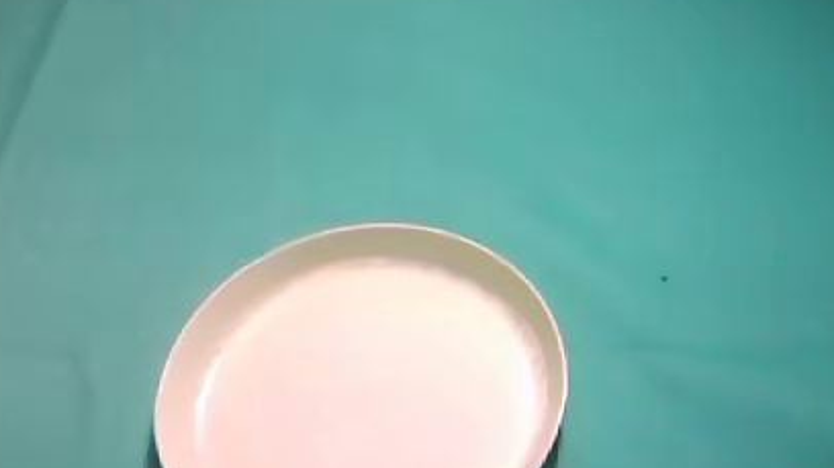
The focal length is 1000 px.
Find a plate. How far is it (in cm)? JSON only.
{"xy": [358, 405], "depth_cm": 47.1}
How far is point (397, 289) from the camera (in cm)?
50.9
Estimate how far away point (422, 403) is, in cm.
47.0
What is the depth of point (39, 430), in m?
0.470
